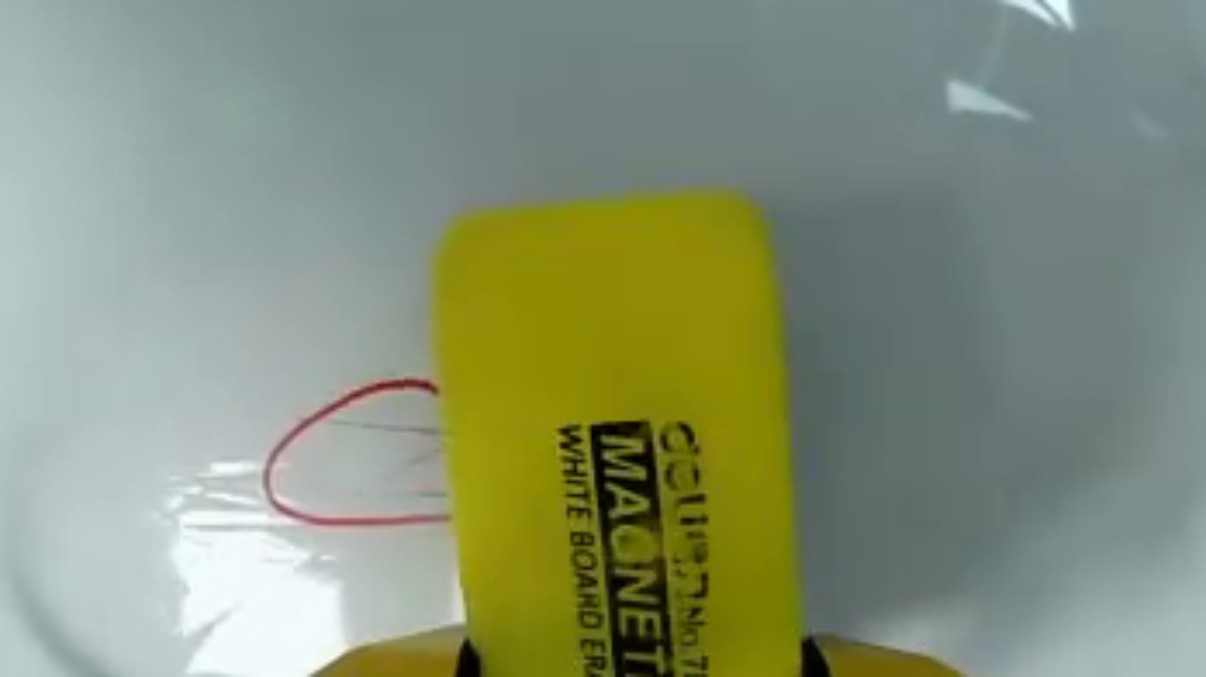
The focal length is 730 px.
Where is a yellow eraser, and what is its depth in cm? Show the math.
Location: (606, 329)
Edge pixels: (459, 558), (793, 534)
Size in pixels = √((793 - 459)² + (558 - 534)²) = 335 px
Real size ≈ 4.6 cm
Distance = focal length × real size / size in pixels = 730 × 4.6 / 335 = 10.0 cm
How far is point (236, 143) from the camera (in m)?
0.13
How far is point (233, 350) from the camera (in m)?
0.13
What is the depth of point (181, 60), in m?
0.13
